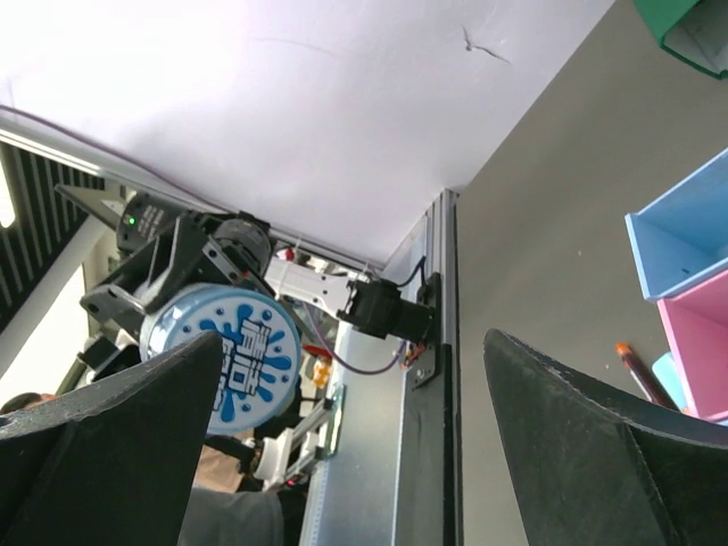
| the light blue bin seen at (678, 233) sideways distance from gripper | Right 22.6 cm |
